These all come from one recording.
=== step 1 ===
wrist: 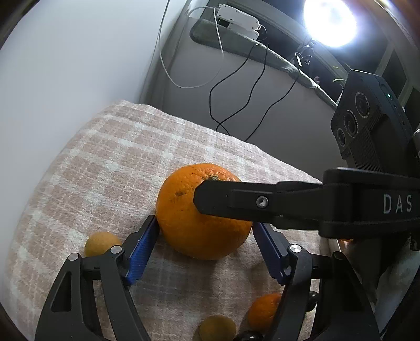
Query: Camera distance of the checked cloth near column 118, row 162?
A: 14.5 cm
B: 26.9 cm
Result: A
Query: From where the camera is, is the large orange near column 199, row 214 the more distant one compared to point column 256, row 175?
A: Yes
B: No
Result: B
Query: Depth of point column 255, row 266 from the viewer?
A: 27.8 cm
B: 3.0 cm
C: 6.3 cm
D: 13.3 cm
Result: D
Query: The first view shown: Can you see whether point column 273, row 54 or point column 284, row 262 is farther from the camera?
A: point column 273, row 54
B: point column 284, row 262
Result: A
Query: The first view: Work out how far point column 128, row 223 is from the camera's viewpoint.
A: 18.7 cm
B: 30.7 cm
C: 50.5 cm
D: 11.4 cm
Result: D
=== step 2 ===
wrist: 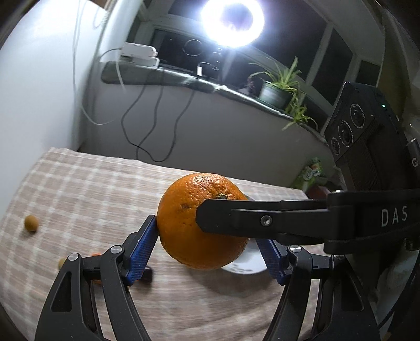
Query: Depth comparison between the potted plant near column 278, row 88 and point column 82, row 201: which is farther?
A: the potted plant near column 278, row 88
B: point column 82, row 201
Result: A
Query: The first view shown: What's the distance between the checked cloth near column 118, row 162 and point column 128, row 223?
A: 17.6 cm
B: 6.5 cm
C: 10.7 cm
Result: B
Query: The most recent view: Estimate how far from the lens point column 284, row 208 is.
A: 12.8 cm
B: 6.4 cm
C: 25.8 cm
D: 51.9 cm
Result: B
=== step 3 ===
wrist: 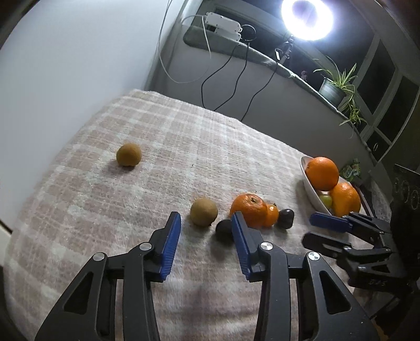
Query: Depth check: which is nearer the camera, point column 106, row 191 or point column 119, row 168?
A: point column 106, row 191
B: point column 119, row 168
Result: A
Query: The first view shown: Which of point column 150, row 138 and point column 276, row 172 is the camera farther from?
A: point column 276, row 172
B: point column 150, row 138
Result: A
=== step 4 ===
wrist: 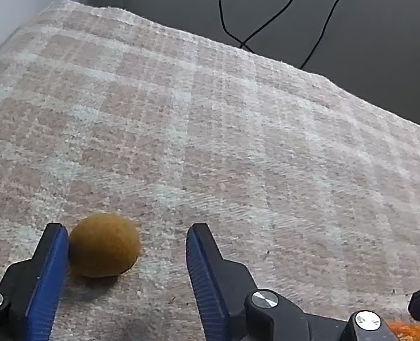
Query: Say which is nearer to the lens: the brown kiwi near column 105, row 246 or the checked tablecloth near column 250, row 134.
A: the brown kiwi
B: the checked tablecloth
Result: A
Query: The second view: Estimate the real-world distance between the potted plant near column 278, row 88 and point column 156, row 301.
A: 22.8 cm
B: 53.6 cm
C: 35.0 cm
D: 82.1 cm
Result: D
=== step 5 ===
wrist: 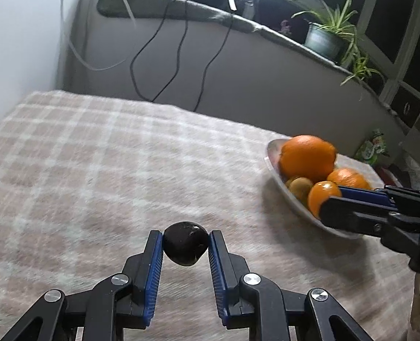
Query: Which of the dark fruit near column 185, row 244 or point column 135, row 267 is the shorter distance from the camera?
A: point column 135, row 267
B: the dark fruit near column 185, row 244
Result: A
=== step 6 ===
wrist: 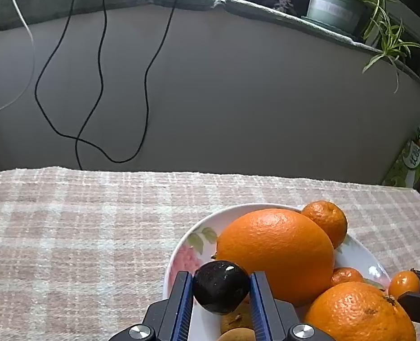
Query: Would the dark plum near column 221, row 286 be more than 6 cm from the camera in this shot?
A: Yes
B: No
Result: A
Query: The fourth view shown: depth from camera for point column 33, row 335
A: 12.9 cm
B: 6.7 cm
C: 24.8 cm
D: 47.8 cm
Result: B
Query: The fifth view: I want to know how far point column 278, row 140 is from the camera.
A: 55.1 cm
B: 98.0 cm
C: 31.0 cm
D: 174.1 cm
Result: C
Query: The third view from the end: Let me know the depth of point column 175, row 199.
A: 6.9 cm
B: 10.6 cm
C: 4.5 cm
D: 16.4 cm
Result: D
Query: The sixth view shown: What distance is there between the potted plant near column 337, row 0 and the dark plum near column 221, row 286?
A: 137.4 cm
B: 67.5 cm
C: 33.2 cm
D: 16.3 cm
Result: B
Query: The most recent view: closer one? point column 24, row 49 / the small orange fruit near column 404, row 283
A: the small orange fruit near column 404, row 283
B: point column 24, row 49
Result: A
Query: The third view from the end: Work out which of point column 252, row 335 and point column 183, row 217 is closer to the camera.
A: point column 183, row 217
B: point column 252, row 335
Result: B
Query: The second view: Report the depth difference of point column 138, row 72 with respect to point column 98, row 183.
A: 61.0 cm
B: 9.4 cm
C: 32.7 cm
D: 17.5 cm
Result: D
